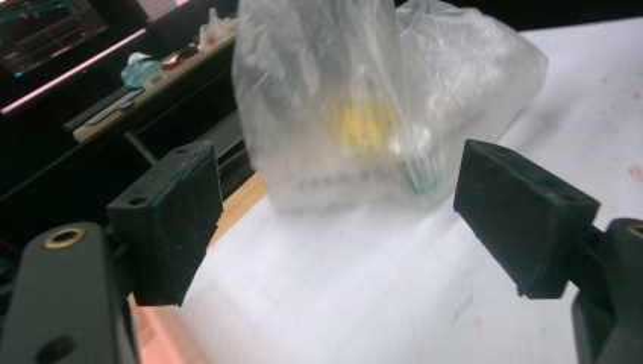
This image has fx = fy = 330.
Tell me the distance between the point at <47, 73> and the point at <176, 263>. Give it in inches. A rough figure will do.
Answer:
Around 62 inches, point to point.
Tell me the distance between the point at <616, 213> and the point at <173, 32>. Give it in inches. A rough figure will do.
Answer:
Around 64 inches, point to point.
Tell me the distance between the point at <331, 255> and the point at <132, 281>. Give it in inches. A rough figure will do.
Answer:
Around 10 inches, point to point.
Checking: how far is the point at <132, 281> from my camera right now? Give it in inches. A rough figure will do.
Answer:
About 3 inches from the camera.
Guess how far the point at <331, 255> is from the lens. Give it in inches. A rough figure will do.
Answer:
The point at <331, 255> sits about 12 inches away.
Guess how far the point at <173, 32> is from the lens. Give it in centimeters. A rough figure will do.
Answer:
That's 144 centimeters.
